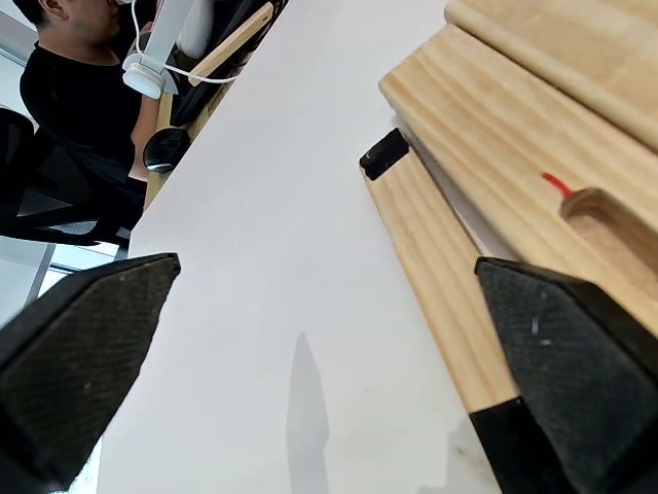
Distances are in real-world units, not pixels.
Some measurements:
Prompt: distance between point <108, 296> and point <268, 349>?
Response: Around 11.3 centimeters.

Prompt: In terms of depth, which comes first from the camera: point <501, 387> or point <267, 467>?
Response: Point <501, 387>.

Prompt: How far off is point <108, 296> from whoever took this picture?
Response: Around 6.5 centimeters.

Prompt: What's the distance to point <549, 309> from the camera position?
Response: Around 6.4 centimeters.

